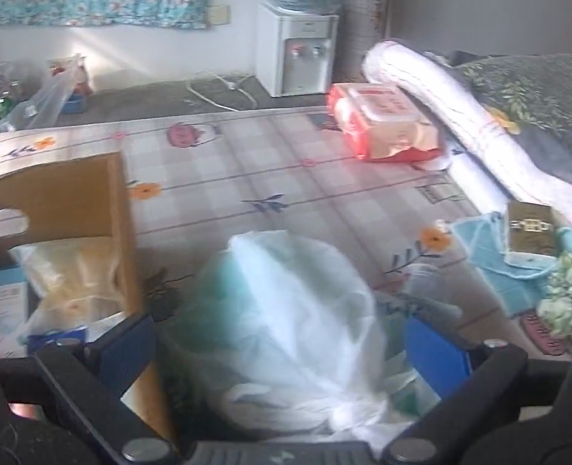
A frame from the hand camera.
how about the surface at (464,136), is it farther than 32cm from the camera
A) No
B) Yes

B)

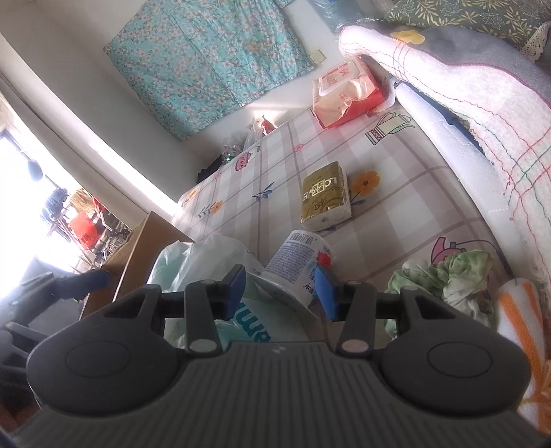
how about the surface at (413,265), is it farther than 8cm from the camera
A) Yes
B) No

A)

